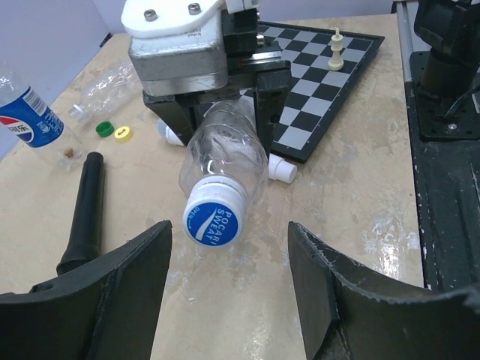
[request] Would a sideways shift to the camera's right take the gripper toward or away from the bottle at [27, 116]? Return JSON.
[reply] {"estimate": "away from"}
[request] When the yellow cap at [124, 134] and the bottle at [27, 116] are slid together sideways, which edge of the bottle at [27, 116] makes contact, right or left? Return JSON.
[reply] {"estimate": "right"}
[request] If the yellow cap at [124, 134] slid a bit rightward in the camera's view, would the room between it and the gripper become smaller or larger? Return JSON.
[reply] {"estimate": "smaller"}
